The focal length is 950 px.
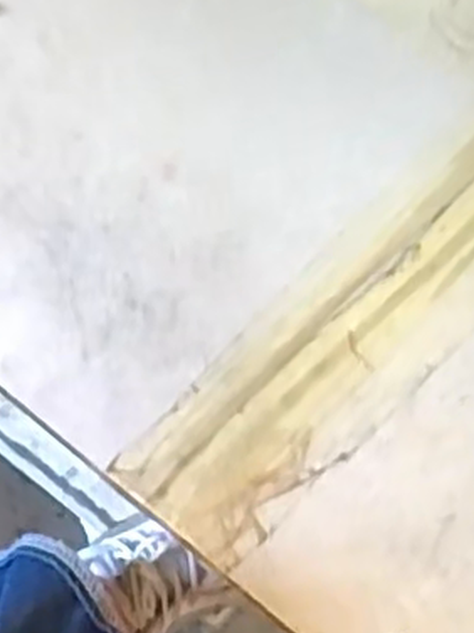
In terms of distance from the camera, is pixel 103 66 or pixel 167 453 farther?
pixel 103 66

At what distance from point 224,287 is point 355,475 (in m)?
0.13

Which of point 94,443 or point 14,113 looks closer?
point 94,443

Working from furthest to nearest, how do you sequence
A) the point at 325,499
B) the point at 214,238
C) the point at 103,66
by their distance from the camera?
the point at 103,66, the point at 214,238, the point at 325,499

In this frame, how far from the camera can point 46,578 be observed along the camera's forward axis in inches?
14.03

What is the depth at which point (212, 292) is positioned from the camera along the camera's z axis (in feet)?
1.76

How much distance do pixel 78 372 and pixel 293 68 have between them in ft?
0.93

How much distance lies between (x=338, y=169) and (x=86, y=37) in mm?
203

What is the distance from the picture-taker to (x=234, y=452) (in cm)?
48.4

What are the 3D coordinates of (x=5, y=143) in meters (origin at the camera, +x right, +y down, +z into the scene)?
(-0.146, -0.109, 0.589)

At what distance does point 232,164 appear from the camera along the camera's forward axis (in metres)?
0.60

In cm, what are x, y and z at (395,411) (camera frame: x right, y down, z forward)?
(8.3, 5.0, 51.1)

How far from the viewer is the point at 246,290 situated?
21.30 inches

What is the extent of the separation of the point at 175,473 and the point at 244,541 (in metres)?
0.05

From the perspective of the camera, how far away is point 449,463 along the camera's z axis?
501mm

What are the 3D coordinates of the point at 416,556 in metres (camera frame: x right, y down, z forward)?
(0.086, 0.116, 0.467)

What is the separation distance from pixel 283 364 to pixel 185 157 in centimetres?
15.9

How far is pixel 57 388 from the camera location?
48.8cm

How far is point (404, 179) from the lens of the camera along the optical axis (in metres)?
0.60

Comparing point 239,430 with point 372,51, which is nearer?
point 239,430

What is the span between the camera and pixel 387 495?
0.48 meters

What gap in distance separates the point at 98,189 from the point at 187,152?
6.4 cm

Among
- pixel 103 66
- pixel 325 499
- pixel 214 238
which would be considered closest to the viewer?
pixel 325 499
